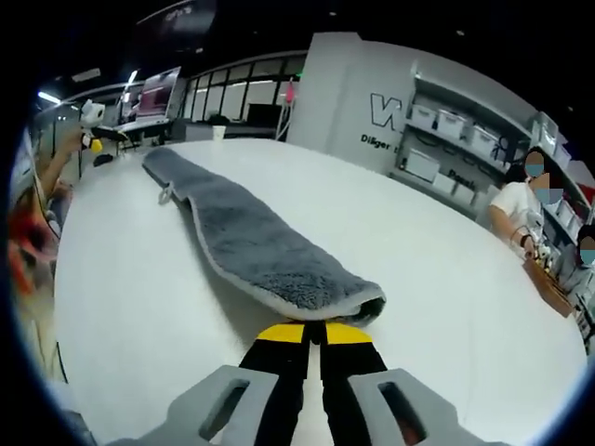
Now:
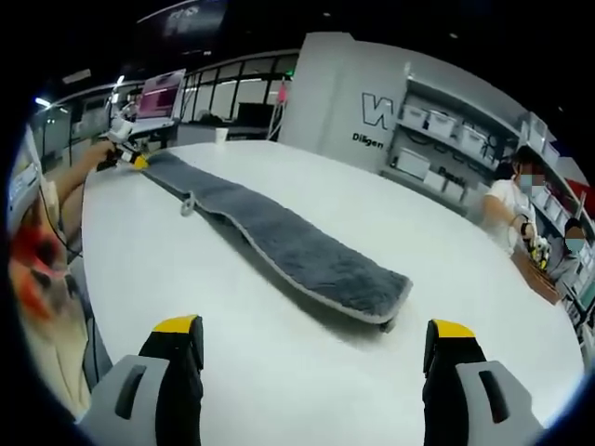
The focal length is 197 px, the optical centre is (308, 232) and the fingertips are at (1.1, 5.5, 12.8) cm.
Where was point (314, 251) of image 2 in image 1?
[262, 241]
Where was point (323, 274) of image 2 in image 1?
[254, 262]
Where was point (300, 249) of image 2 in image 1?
[247, 238]
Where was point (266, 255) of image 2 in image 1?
[203, 240]
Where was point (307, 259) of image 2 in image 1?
[242, 246]
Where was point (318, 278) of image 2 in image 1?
[245, 264]
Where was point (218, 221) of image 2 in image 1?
[187, 210]
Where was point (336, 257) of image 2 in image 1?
[284, 250]
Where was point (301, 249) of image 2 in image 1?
[248, 238]
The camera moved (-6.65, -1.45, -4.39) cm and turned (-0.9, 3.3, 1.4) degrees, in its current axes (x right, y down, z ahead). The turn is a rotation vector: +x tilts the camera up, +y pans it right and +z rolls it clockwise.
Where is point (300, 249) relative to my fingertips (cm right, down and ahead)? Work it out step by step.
Same point in image 1: (247, 238)
Lens distortion: small
Corrected for the turn = (247, 238) rotated by (0.9, -3.3, -1.4) degrees = (234, 237)
Shift in x = 234 - 300 = -66 px
Pixels from centre = 234 - 308 = -74 px
Depth = (focal length × move right - pixels from centre × move ahead) / shift = (197 × (-6.65) - (-74) × (-4.39)) / (-66) = (-1310.05 - 324.86) / (-66) = -1634.91 / (-66) = 24.8 cm
Right of the camera = (x - centre x) × depth / focal length = (300 - 308) × 24.8 / 197 = -1.0 cm
Down from the camera = (y - centre y) × depth / focal length = (249 - 232) × 24.8 / 197 = 2.1 cm
Offset = (right, down, depth) - fingertips = (-1.0, 2.1, 24.8) - (1.1, 5.5, 12.8) = (-2.1, -3.4, 12.0) cm
Would the fingertips close on that exact spot? no
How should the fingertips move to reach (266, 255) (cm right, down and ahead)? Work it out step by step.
Same point in image 1: (203, 240)
Lens distortion: too large to triangulate
Depth by eye ≈ 23.5 cm
Right of the camera ≈ -5.2 cm
Down from the camera ≈ 2.9 cm
Offset = (right, down, depth) - fingertips = (-5.2, 2.9, 23.5) - (1.1, 5.5, 12.8) = (-6.3, -2.6, 10.7) cm
Would the fingertips close on that exact spot? no
